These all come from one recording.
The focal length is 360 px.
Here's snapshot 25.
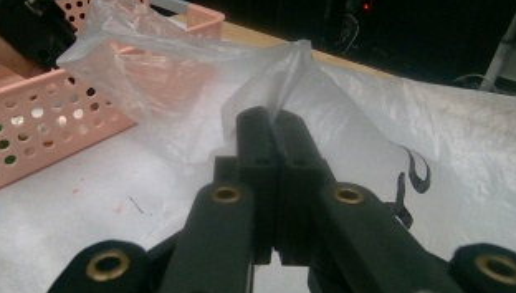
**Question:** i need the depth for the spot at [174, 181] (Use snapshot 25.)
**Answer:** 0.286 m.

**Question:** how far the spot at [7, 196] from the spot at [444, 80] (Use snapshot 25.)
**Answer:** 1.823 m.

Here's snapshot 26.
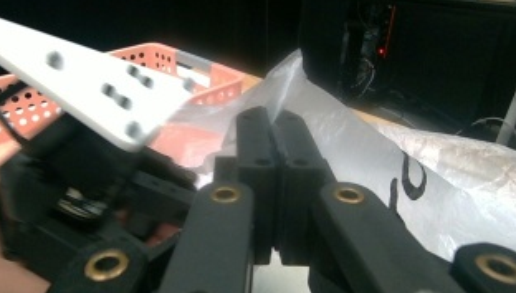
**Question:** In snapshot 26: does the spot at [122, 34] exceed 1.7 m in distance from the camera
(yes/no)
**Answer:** No.

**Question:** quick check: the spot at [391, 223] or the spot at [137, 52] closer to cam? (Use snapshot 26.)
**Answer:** The spot at [391, 223].

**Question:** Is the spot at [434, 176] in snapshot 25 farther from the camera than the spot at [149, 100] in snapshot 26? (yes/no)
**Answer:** Yes.

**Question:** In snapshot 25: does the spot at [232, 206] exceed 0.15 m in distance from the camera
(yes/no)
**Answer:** No.

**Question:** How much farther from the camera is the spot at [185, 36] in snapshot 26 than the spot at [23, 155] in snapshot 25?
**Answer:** 1.258 m.

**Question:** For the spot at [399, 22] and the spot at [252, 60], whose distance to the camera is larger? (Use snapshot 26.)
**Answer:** The spot at [399, 22].

